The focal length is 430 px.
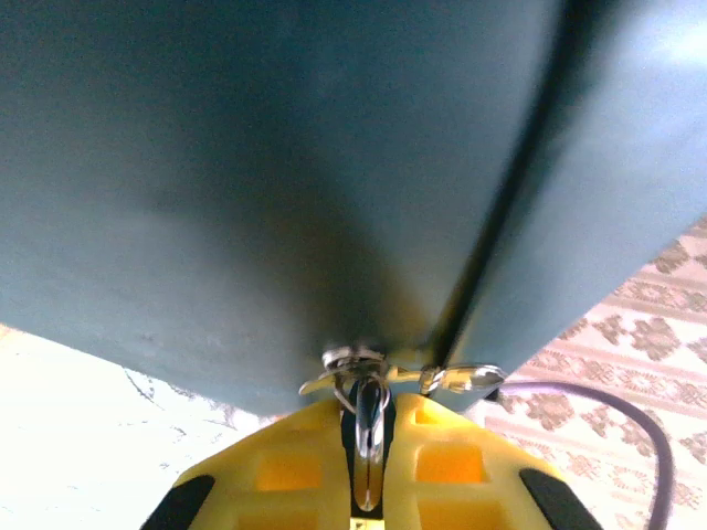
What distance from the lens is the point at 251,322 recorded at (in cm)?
7.4

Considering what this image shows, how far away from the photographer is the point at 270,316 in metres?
0.07

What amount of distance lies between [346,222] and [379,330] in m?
0.03

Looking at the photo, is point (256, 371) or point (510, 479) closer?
point (510, 479)

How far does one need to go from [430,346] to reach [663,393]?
73.9 centimetres

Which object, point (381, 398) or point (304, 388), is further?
point (304, 388)

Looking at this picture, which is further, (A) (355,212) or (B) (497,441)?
(B) (497,441)

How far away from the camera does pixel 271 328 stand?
7.6 cm

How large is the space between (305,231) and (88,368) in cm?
10.5

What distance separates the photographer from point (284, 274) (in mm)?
60

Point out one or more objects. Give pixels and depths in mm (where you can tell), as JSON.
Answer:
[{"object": "purple cable", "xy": [619, 403]}, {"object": "dark blue-grey panel", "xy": [277, 188], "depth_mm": 46}]

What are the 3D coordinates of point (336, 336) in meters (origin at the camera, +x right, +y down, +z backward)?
(-0.004, 0.012, -0.076)

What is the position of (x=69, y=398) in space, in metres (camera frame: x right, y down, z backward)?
(-0.079, 0.036, -0.117)

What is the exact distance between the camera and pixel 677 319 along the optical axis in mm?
662

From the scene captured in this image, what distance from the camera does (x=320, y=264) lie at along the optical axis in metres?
0.06

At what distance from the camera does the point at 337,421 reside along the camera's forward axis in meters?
0.08

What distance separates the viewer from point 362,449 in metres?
0.07
